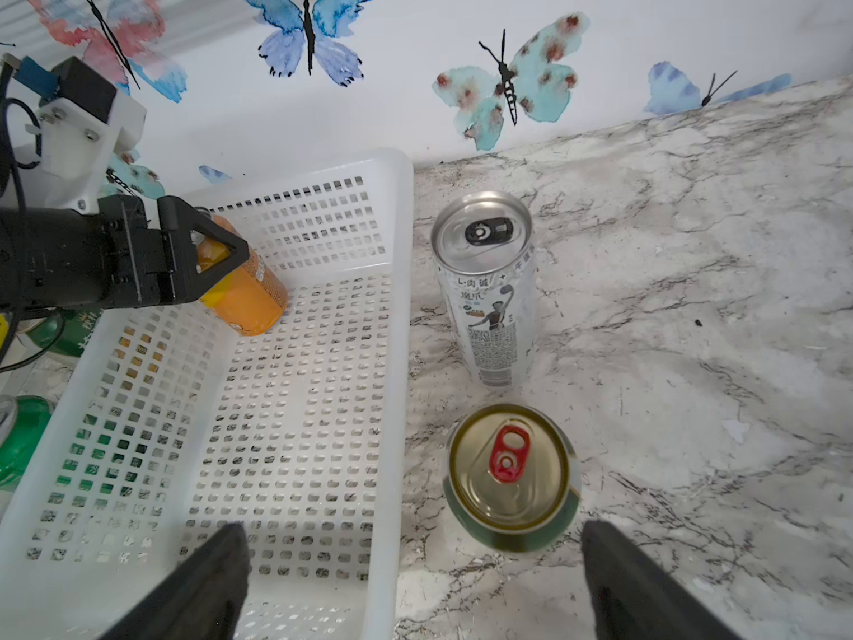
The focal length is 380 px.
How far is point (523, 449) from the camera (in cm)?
17.1
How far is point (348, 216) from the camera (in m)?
0.36
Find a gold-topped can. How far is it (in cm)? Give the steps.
Position in the image: (507, 477)
Opposite edges: (446, 470), (580, 486)
Span in pixels = √((580 − 446)² + (486 − 470)²) = 135 px
Real span ≈ 5.8 cm
Depth = focal length × real span / span in pixels = 380 × 5.8 / 135 = 16.3 cm
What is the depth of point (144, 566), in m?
0.29
